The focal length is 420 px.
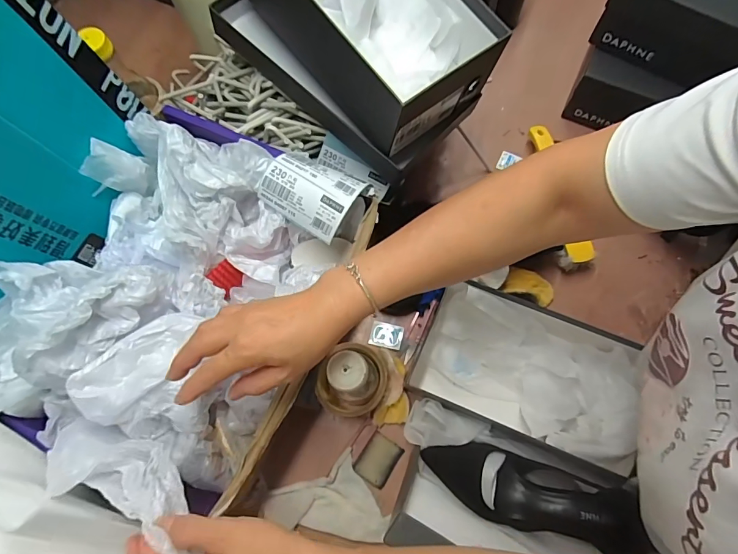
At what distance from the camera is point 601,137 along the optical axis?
317 millimetres

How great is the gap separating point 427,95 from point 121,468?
443 mm

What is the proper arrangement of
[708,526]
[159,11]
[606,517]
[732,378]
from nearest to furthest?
1. [708,526]
2. [732,378]
3. [606,517]
4. [159,11]

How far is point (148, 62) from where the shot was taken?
2.535 feet

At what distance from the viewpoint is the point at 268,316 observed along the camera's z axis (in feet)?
1.120

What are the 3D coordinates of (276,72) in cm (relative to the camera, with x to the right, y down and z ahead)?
(-10.9, -24.0, 50.8)

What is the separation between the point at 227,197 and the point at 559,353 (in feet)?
1.497

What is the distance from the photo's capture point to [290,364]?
343 mm

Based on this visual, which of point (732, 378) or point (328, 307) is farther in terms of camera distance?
point (328, 307)

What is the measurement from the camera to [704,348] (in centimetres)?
26.9

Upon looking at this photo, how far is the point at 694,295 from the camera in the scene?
283 millimetres

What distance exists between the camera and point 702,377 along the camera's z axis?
0.271 m

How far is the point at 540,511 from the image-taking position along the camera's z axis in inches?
19.02

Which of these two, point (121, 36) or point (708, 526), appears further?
point (121, 36)

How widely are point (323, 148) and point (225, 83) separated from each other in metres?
0.165

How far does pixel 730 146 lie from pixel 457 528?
45.4 centimetres

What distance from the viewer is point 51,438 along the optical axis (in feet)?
1.371

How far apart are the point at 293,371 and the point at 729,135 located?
1.074ft

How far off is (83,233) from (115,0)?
1.812ft

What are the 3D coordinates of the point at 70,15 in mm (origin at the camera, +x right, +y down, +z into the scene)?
(-544, -474, 800)

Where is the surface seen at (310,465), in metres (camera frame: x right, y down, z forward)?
(-0.076, 0.248, 0.545)

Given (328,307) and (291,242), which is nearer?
(328,307)

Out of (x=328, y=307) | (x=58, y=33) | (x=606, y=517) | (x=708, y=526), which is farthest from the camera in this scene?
(x=606, y=517)
